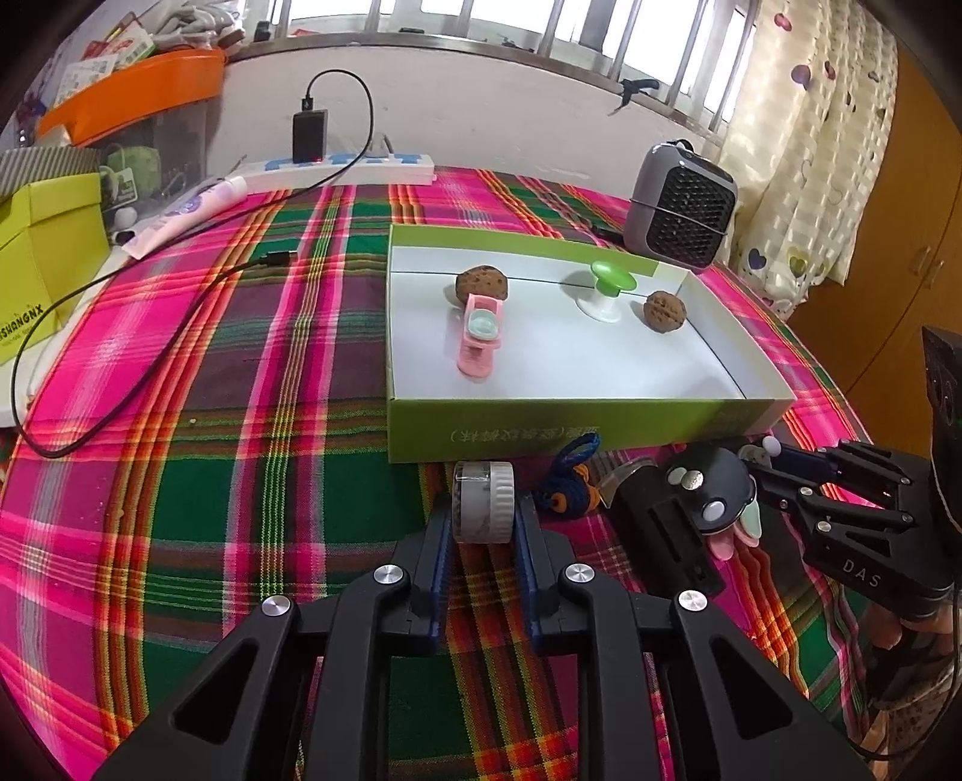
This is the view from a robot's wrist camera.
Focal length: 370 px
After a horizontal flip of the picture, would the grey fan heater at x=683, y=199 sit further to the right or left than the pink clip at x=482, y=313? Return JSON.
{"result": "left"}
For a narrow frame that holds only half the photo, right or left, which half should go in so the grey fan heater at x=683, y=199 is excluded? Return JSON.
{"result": "left"}
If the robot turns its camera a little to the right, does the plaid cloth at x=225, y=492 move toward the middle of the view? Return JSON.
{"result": "no"}
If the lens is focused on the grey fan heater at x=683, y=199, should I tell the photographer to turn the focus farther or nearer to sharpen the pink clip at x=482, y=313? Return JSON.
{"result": "nearer"}
